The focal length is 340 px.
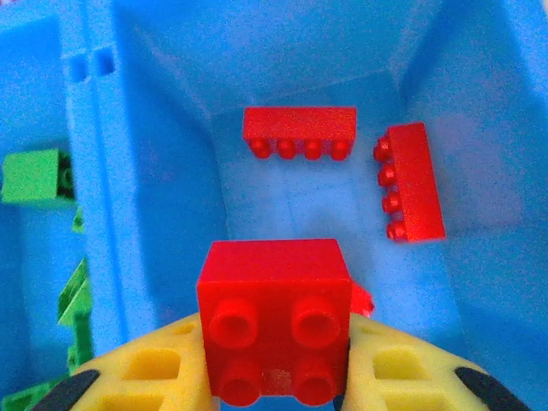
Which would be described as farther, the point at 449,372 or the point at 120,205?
the point at 120,205

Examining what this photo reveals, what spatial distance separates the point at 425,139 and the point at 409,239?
54mm

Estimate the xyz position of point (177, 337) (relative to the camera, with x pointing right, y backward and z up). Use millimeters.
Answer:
(-21, -76, -30)

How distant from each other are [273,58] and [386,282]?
0.143m

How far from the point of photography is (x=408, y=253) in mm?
202

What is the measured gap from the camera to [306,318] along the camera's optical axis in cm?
6.8

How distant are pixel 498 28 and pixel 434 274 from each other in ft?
0.436

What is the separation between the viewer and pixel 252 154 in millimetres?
222

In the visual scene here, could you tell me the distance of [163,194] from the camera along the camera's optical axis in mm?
136

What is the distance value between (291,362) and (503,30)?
0.124m

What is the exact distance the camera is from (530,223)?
12.0 centimetres

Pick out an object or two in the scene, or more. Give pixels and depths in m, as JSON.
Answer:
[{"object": "square red brick", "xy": [274, 318], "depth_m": 0.069}]

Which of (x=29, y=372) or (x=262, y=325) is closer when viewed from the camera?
(x=262, y=325)

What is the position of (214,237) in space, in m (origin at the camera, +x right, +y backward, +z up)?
(-0.031, -0.186, -0.017)

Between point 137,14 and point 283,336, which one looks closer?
point 283,336

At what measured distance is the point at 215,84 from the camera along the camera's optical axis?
189 millimetres

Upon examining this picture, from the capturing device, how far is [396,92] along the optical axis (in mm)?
209

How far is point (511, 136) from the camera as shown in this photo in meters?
0.119
